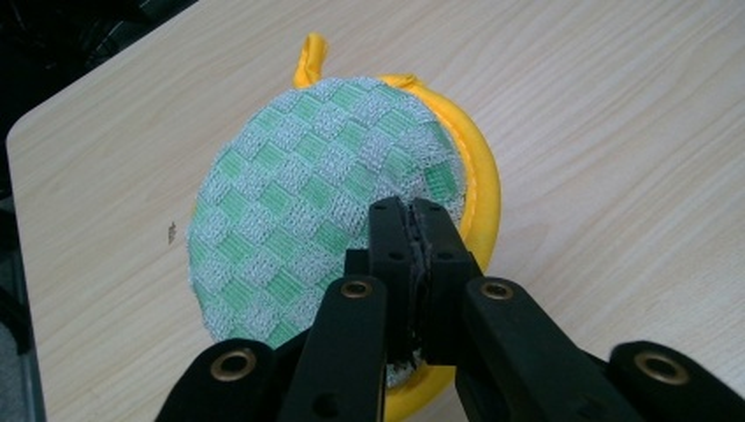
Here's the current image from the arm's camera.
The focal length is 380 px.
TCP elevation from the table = 3.9in
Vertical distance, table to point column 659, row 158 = 0.0in
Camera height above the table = 8.1in
